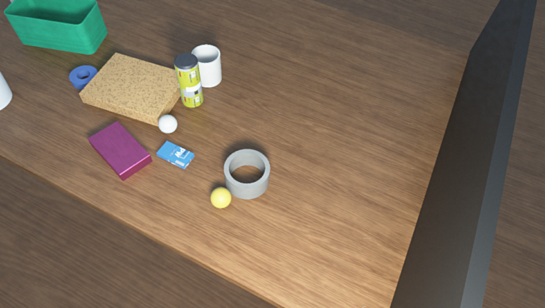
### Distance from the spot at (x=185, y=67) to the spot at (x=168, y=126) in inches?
5

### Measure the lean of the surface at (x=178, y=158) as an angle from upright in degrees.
90

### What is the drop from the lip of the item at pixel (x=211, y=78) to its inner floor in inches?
3

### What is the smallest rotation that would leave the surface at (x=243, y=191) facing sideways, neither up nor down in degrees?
0

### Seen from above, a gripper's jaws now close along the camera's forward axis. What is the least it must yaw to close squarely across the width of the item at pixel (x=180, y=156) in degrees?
27

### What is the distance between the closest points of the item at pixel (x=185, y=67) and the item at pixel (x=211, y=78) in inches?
1

